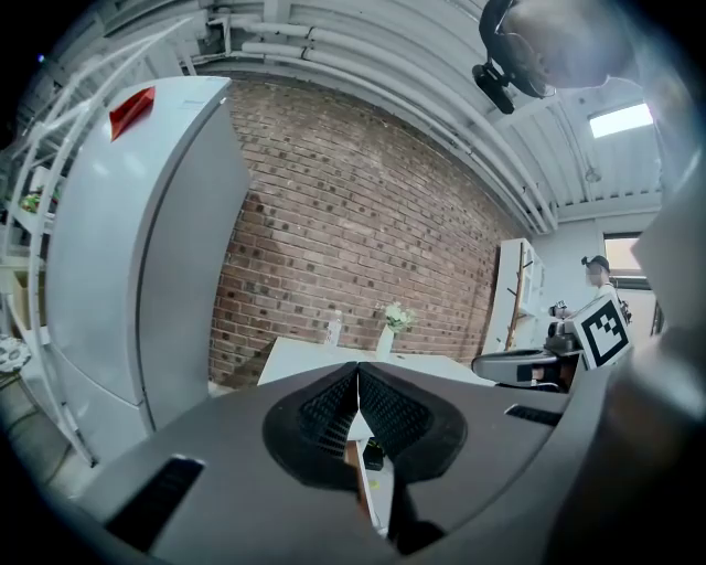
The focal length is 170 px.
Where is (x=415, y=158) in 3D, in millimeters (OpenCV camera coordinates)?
(451, -935, 1035)

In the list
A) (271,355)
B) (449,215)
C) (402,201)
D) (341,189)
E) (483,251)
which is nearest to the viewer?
(271,355)

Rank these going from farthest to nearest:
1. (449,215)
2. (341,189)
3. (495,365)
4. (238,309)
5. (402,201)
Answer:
(449,215) > (402,201) > (341,189) > (238,309) > (495,365)

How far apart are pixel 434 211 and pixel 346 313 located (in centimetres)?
95.6

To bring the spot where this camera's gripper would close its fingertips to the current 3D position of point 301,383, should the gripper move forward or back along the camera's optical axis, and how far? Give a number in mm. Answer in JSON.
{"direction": "back", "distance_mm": 41}

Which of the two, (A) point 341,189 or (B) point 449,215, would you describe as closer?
(A) point 341,189

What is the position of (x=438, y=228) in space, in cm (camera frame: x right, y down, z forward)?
(61.4, -40.0, 112.0)

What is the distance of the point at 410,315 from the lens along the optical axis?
84.4cm

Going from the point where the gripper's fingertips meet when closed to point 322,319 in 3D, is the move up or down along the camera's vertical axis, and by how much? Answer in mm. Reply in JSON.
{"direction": "down", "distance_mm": 142}

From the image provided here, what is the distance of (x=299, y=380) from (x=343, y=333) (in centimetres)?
88.3

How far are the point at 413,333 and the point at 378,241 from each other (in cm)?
65.9

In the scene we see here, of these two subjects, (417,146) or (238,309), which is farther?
(417,146)

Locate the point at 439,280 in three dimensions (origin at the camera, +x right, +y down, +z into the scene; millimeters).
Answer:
(618, -18, 1140)

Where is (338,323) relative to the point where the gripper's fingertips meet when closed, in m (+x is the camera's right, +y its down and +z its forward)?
(-0.088, 0.142, 0.675)

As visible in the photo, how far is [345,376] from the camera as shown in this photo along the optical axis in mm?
80

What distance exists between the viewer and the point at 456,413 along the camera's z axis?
0.042m

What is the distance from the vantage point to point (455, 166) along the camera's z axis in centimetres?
118.1

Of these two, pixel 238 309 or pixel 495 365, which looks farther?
pixel 238 309

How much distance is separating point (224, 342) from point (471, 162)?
2351 mm

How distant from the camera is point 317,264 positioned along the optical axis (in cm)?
85.6

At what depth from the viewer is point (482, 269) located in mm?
1328

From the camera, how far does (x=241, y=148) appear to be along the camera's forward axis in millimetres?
670

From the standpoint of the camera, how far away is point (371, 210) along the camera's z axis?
37.05 inches

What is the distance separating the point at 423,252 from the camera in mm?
1079

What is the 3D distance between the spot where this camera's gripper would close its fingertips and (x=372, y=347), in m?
0.942

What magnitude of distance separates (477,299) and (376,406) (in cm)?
165.8

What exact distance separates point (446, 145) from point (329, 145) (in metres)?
1.086
